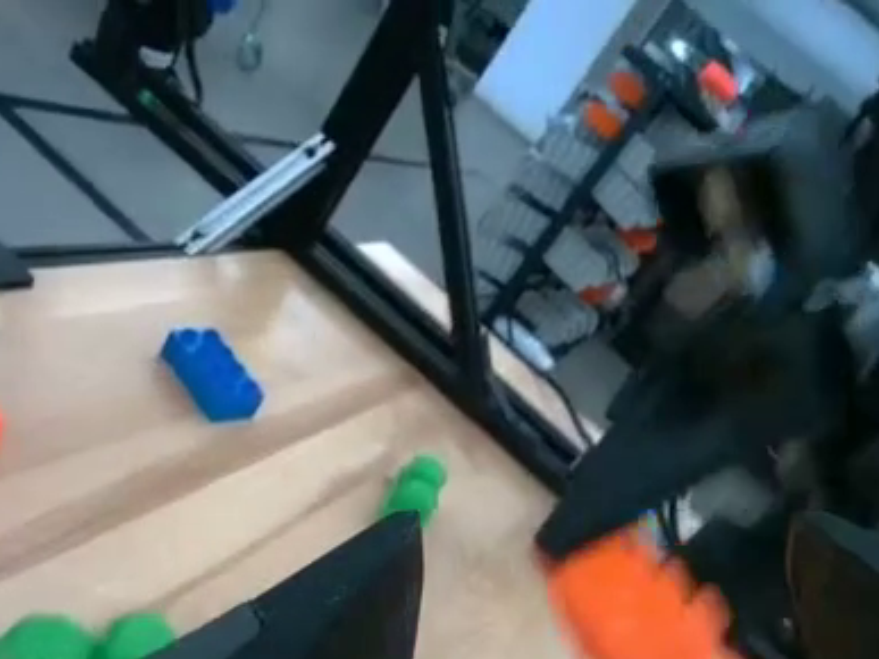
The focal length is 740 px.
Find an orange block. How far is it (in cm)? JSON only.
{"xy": [648, 623], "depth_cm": 15.7}
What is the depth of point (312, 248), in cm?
66.9
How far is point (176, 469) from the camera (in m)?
0.39
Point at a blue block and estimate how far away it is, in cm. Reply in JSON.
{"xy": [207, 371], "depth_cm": 44.5}
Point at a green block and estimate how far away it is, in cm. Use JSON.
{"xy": [37, 657], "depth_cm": 24.8}
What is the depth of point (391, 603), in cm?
8.9
